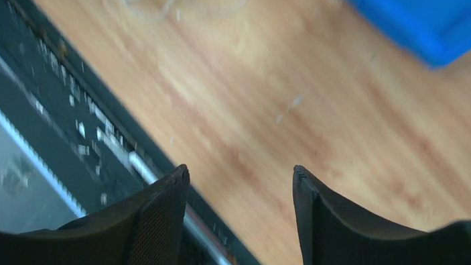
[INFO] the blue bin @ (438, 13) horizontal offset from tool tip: Right by 8.7 inches.
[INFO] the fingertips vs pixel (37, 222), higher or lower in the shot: Higher.
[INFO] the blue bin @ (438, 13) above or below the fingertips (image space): Above.
